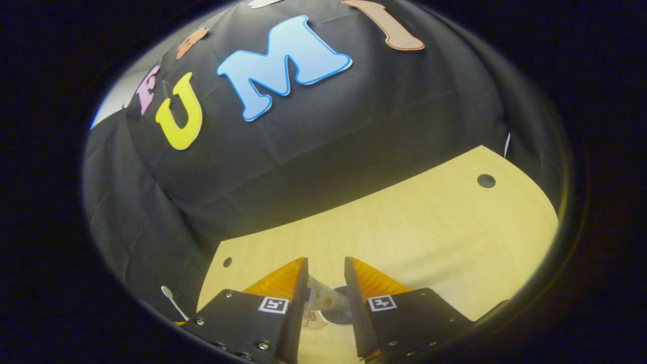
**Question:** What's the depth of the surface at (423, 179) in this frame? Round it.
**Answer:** 40 centimeters.

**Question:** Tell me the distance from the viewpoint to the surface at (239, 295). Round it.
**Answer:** 7 centimeters.

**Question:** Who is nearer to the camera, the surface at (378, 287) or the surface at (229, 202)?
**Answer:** The surface at (378, 287).

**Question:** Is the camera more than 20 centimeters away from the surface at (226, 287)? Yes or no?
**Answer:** Yes.

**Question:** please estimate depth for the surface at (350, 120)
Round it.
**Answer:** 40 centimeters.

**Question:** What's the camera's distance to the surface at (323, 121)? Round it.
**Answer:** 41 centimeters.

